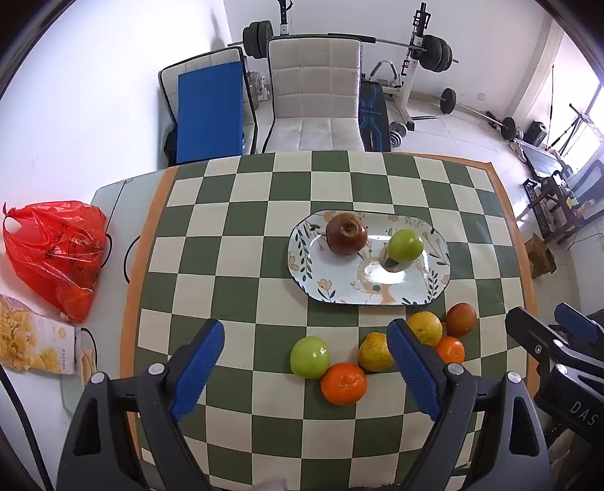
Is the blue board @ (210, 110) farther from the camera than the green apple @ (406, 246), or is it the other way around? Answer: blue board
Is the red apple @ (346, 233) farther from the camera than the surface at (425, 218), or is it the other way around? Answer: surface at (425, 218)
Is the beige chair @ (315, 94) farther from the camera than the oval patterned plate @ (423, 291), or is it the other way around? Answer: beige chair
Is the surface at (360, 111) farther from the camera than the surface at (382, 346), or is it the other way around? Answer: surface at (360, 111)
